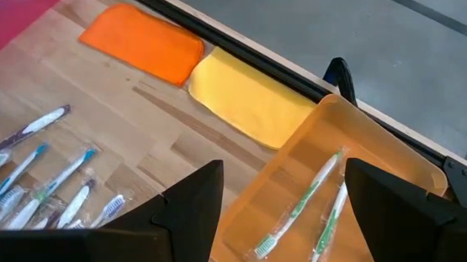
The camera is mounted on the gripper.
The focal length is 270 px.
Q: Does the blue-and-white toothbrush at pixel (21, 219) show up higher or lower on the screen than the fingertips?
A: In the frame, the blue-and-white toothbrush at pixel (21, 219) appears lower than the fingertips.
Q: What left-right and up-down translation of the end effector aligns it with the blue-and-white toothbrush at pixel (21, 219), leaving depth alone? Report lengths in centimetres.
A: Slide 32.3 centimeters to the left and 18.5 centimeters down.
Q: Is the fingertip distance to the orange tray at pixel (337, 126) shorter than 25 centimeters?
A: No.
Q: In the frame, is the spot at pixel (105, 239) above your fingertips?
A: No.
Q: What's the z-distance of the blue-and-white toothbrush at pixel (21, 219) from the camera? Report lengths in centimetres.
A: I'd estimate 34.8 centimeters.
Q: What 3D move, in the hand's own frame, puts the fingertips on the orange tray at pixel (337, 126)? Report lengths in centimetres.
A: Using the gripper's own axes, the move from the fingertips to the orange tray at pixel (337, 126) is 9.9 centimeters to the right, 9.2 centimeters down and 28.0 centimeters forward.
